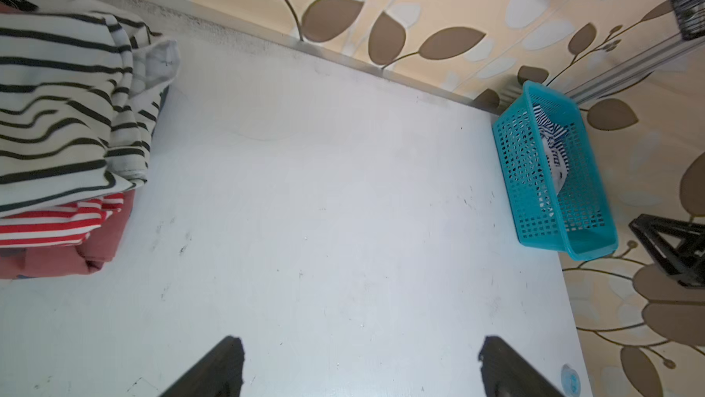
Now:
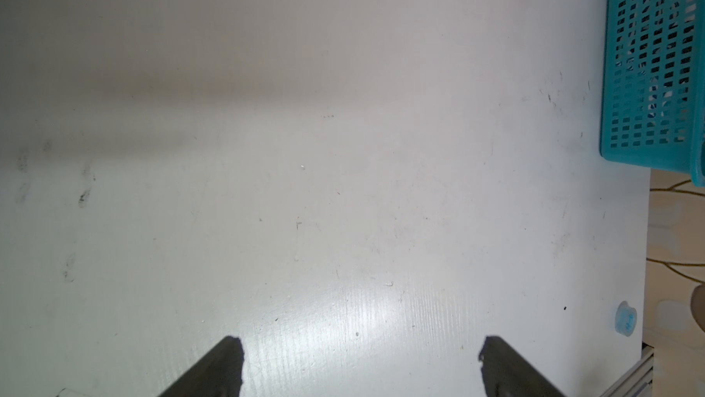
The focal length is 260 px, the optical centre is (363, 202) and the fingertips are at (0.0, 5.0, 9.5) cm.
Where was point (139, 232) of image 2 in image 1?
[207, 272]
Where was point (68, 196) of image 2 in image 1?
[175, 248]
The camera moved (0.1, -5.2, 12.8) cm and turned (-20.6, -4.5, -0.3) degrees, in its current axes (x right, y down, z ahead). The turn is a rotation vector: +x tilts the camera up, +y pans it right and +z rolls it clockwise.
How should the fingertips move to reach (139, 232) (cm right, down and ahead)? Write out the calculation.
Match in image 1: (207, 272)
Lens distortion: small
Corrected for the turn = (207, 272) rotated by (20.6, 4.5, 0.3) degrees = (237, 175)
Disparity in x = 237 - 139 = 98 px
Pixels from centre = 237 - 363 = -126 px
Depth = (focal length × move right - pixels from centre × move ahead) / disparity = (260 × 0.1 - (-126) × 12.8) / 98 = (26 - (-1612.8)) / 98 = 1638.8 / 98 = 16.7 cm
Right of the camera = (x - centre x) × depth / focal length = (139 - 363) × 16.7 / 260 = -14.4 cm
Down from the camera = (y - centre y) × depth / focal length = (232 - 202) × 16.7 / 260 = 1.9 cm
From the fingertips = (right, down, depth) - fingertips = (-14.4, 1.9, 16.7) - (0.0, 5.0, 9.5) = (-14.4, -3.1, 7.2) cm
Between the fingers? no
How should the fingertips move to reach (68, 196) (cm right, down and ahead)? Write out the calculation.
Match in image 1: (175, 248)
Lens distortion: small
Corrected for the turn = (175, 248) rotated by (20.6, 4.5, 0.3) degrees = (204, 153)
Disparity in x = 204 - 68 = 136 px
Pixels from centre = 204 - 363 = -159 px
Depth = (focal length × move right - pixels from centre × move ahead) / disparity = (260 × 0.1 - (-159) × 12.8) / 136 = (26 - (-2035.2)) / 136 = 2061.2 / 136 = 15.2 cm
Right of the camera = (x - centre x) × depth / focal length = (68 - 363) × 15.2 / 260 = -17.2 cm
Down from the camera = (y - centre y) × depth / focal length = (196 - 202) × 15.2 / 260 = -0.4 cm
From the fingertips = (right, down, depth) - fingertips = (-17.2, -0.4, 15.2) - (0.0, 5.0, 9.5) = (-17.2, -5.4, 5.7) cm
Between the fingers? no
